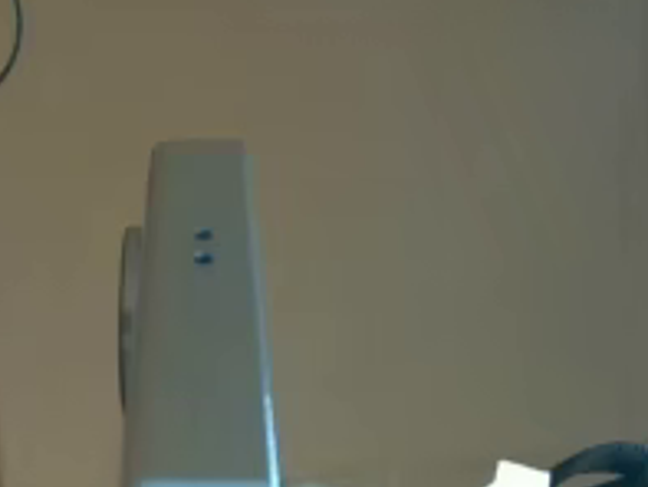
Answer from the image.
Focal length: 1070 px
**Find the depth of point (x=350, y=465). (in centimeters) Just the number.**
106.2

**What's the depth of point (x=310, y=41) in this frame (centimeters)? Just the number.**
99.3

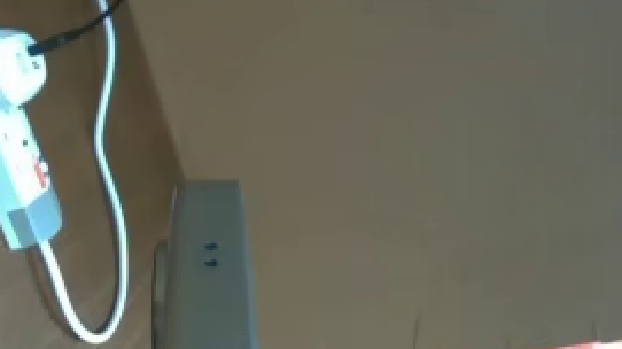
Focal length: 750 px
**Find the depth of point (x=512, y=285). (in centimeters) Just the number.**
92.5

**What's the depth of point (x=558, y=152) in this frame (centimeters)? Just the number.**
88.0

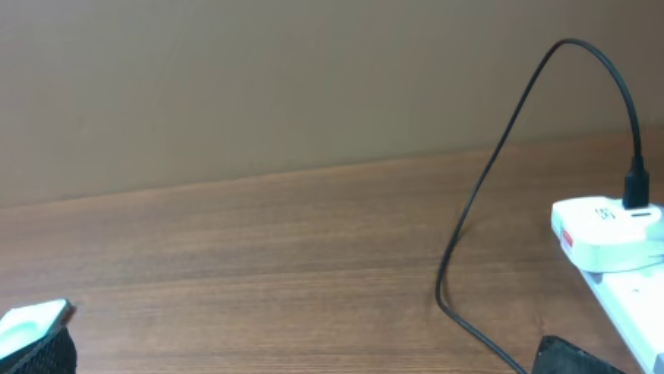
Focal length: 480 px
**Find the depth of point (x=125, y=46). (in centimeters) Just the number.**
58.9

**What's the depth of point (x=269, y=186) in this frame (centimeters)? Just the number.**
61.2

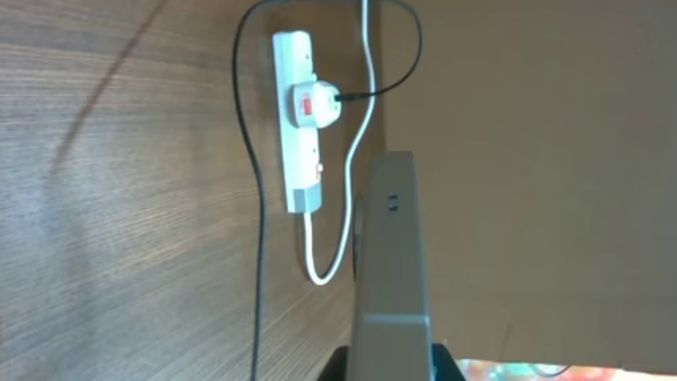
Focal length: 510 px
**Find the depth of point (x=610, y=225). (in centimeters) Just the number.**
85.4

**What's the depth of point (x=591, y=351) in this frame (centimeters)? Just the number.**
90.7

